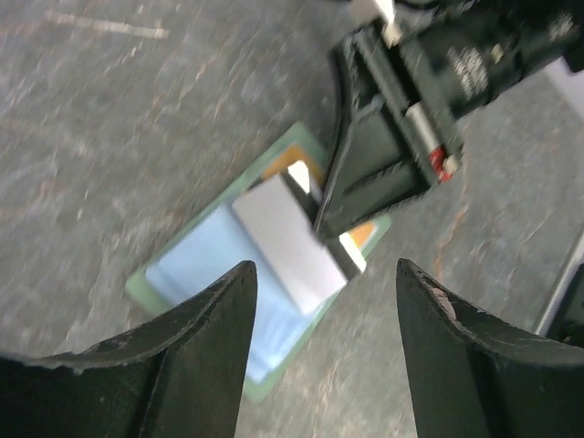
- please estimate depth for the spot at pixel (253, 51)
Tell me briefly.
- I'd estimate 11.9 in.
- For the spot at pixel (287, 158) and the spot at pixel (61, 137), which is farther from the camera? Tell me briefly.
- I'd go with the spot at pixel (287, 158).
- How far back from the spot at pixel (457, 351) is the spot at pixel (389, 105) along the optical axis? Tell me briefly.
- 5.4 in more distance.
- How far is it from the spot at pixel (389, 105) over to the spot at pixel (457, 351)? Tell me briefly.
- Close to 6.5 in.
